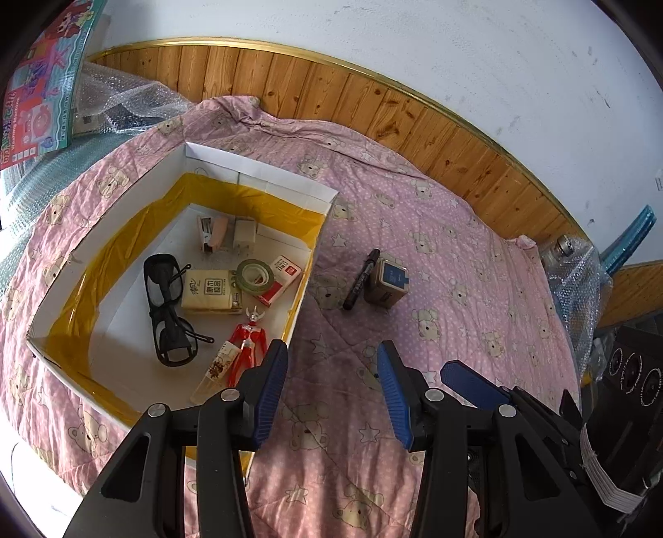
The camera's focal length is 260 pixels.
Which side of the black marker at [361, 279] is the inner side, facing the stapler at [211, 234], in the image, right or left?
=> left
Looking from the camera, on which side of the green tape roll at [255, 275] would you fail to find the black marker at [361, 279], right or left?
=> left
